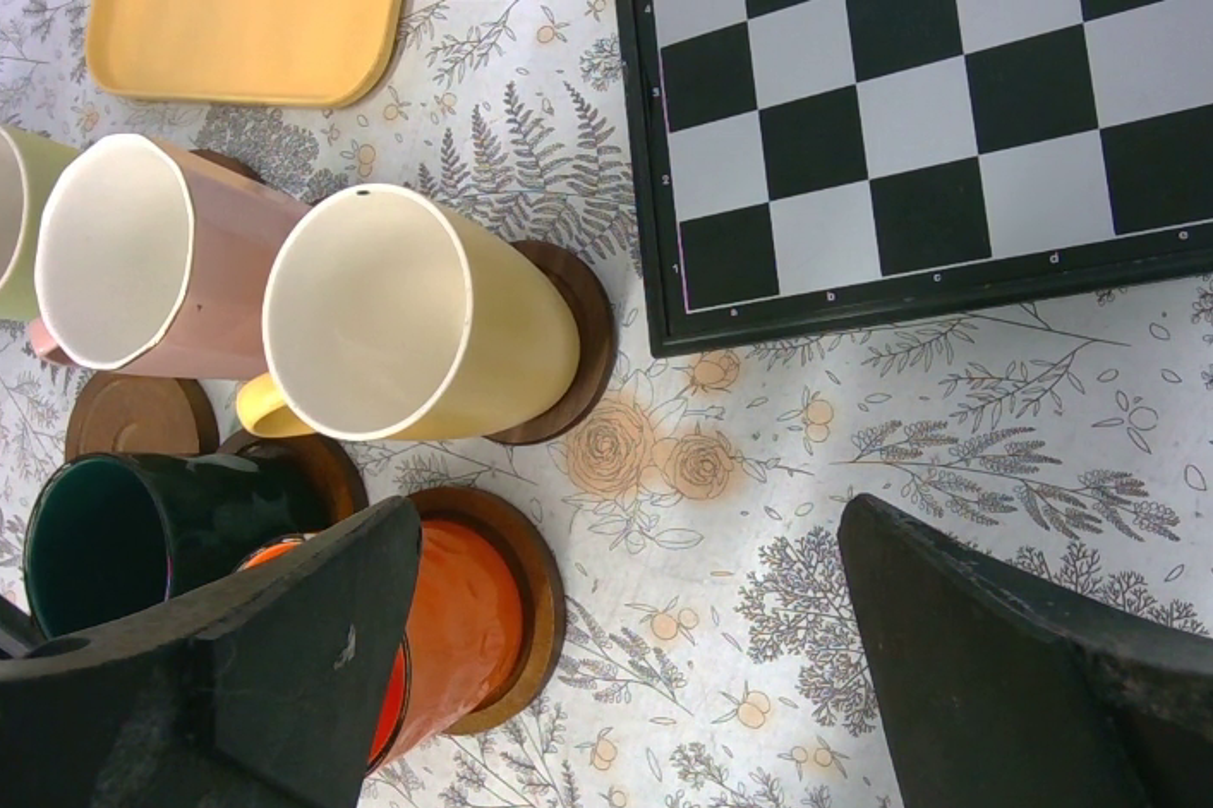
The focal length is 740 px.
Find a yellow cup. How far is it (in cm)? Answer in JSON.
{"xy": [421, 338], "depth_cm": 27.9}
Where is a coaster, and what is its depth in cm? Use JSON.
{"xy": [573, 278], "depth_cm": 31.8}
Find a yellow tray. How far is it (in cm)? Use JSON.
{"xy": [285, 52], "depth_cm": 38.7}
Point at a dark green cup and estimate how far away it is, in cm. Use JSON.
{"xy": [168, 539], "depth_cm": 27.6}
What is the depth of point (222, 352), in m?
0.270
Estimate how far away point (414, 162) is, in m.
0.357
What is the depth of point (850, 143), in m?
0.263
